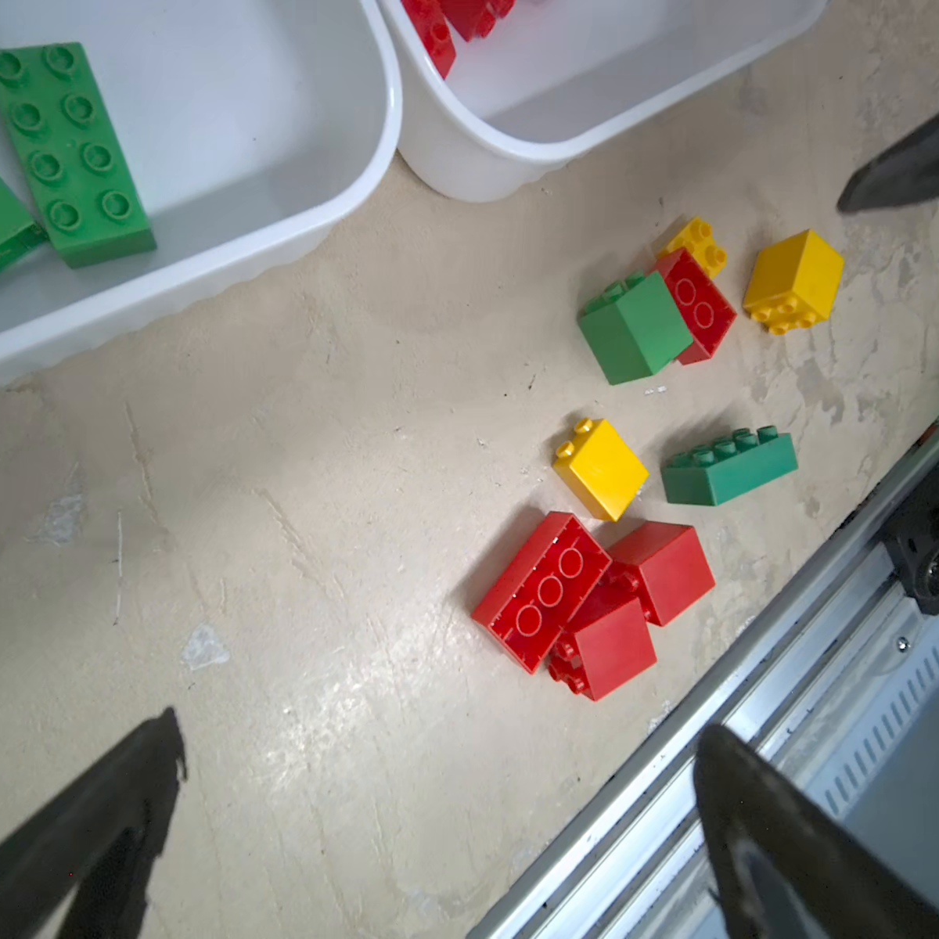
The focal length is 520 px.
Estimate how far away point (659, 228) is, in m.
0.302
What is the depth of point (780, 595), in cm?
32.5
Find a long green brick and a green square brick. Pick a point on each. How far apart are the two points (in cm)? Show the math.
Long green brick: at (41, 83), depth ≈ 18.0 cm
Green square brick: at (631, 324), depth ≈ 25.5 cm
Difference across the image ≈ 23.8 cm
Depth difference = 25.5 - 18.0 = 7.5 cm
Distance = √(difference across the image² + depth difference²) = √(23.8² + 7.5²) = 25.0 cm
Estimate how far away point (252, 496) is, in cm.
22.0
